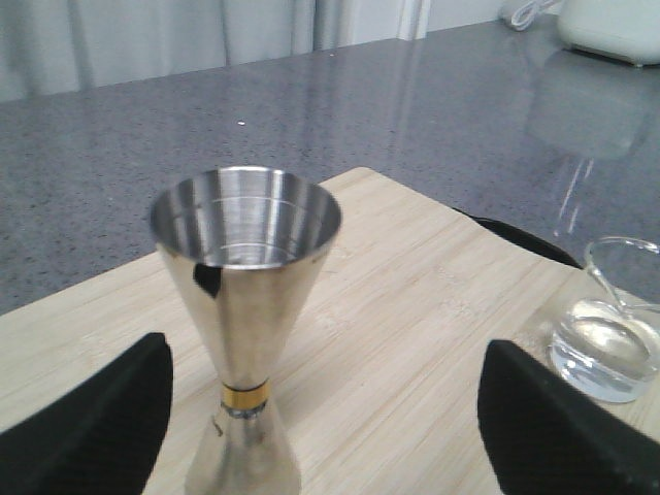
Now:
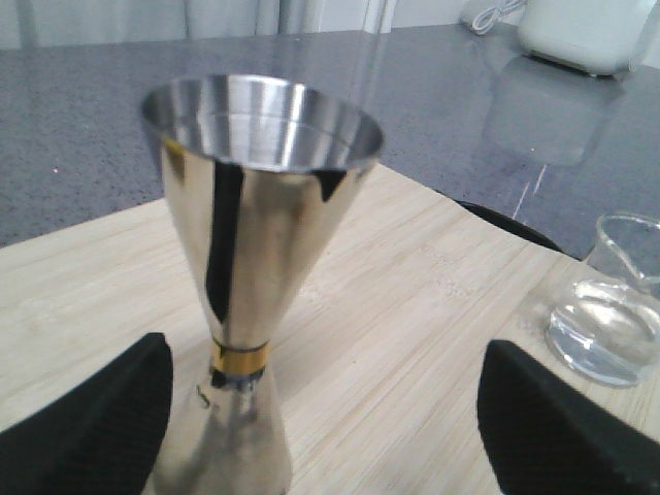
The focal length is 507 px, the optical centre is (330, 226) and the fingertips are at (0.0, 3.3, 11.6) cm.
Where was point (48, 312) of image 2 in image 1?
[101, 347]
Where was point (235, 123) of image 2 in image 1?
[227, 205]
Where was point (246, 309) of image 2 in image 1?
[242, 361]
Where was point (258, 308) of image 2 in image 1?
[253, 360]
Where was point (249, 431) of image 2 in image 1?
[256, 454]
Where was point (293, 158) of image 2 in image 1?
[277, 229]
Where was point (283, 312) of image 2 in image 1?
[277, 359]
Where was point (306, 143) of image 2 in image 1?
[287, 216]
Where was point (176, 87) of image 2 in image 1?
[174, 190]
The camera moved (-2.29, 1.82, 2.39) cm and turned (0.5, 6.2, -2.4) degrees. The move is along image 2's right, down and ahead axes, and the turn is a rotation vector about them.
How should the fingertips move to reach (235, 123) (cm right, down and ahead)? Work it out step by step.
Same point in image 1: (227, 205)
Lens distortion: small
Corrected for the turn = (227, 205) rotated by (-0.5, -6.2, 2.4) degrees = (169, 203)
Shift in y = 203 - 123 = 80 px
Pixels from centre = 203 - 226 = -23 px
Depth = (focal length · move down - pixels from centre · move ahead) / shift = (507 · 1.82 - (-23) · 2.39) / 80 = (922.74 - (-54.97)) / 80 = 977.71 / 80 = 12.2 cm
Right of the camera = (x - centre x) · depth / focal length = (235 - 330) · 12.2 / 507 = -2.3 cm
Down from the camera = (y - centre y) · depth / focal length = (123 - 226) · 12.2 / 507 = -2.5 cm
From the fingertips = (right, down, depth) - fingertips = (-2.3, -2.5, 12.2) - (0.0, 3.3, 11.6) = (-2.3, -5.8, 0.6) cm
Between the fingers? no
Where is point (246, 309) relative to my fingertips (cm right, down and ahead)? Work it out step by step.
Same point in image 1: (242, 361)
Lens distortion: small
Corrected for the turn = (242, 361) rotated by (-0.5, -6.2, 2.4) degrees = (178, 364)
Shift in x = 178 - 246 = -68 px
Pixels from centre = 178 - 330 = -152 px
Depth = (focal length · move right - pixels from centre · move ahead) / shift = (507 · (-2.29) - (-152) · 2.39) / (-68) = (-1161.03 - (-363.28)) / (-68) = -797.75 / (-68) = 11.7 cm
Right of the camera = (x - centre x) · depth / focal length = (246 - 330) · 11.7 / 507 = -1.9 cm
Down from the camera = (y - centre y) · depth / focal length = (309 - 226) · 11.7 / 507 = 1.9 cm
From the fingertips = (right, down, depth) - fingertips = (-1.9, 1.9, 11.7) - (0.0, 3.3, 11.6) = (-1.9, -1.4, 0.1) cm
Between the fingers? maybe
